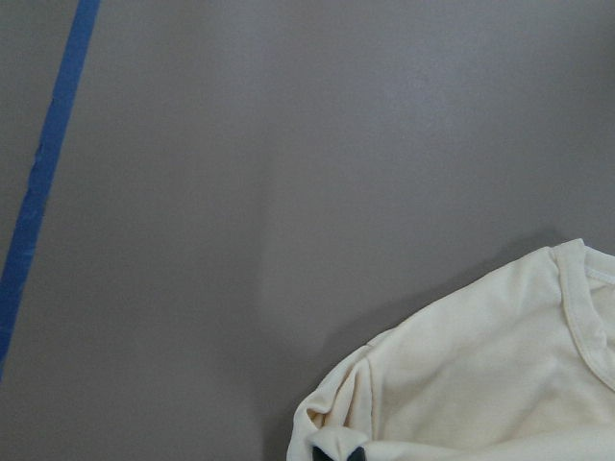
Let me know the depth of the point at 413,271. (Unit: centimeters) No need to be exact. Leave out the unit. -> 23
Report the point-to-point distance between the point at 413,271 and the point at 82,348. (Unit: centimeters) No need to be exact. Leave out the unit. -> 16
Checking: how far is the point at 82,348 from my camera right now, in centimeters? No need to be exact. Leave out the unit. -> 19
For this image, determine the depth of the point at 485,307. (Unit: centimeters) No need to be exact. Leave out the unit. -> 23
